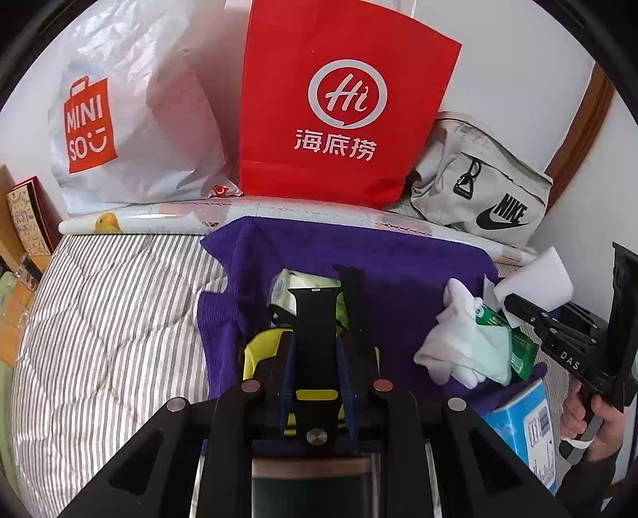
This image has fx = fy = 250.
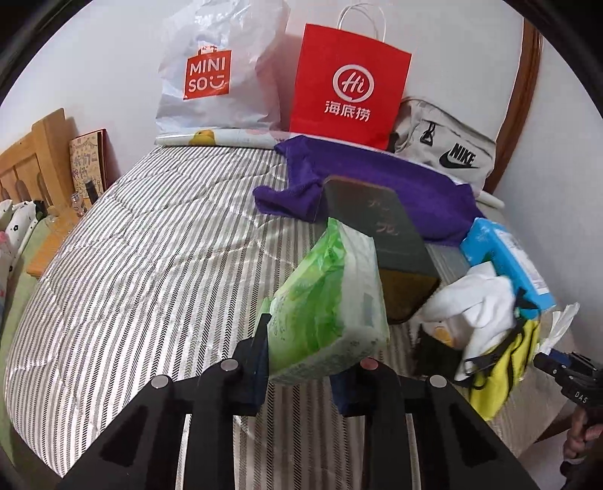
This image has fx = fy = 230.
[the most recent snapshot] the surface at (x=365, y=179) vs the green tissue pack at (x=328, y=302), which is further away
Of the two, the surface at (x=365, y=179) and the green tissue pack at (x=328, y=302), the farther is the surface at (x=365, y=179).
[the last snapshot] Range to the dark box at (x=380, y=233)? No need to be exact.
The dark box at (x=380, y=233) appears at a camera distance of 0.15 m.
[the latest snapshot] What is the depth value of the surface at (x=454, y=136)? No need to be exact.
From where the picture was taken, the surface at (x=454, y=136) is about 0.40 m away.
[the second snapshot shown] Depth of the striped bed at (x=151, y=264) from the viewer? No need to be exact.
The z-distance from the camera to the striped bed at (x=151, y=264) is 0.18 m.
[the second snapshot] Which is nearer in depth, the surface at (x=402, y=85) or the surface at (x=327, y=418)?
Between the surface at (x=402, y=85) and the surface at (x=327, y=418), the lens is nearest to the surface at (x=327, y=418).
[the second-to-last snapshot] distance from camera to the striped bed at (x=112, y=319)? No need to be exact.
Looking through the camera, the striped bed at (x=112, y=319) is about 0.18 m away.
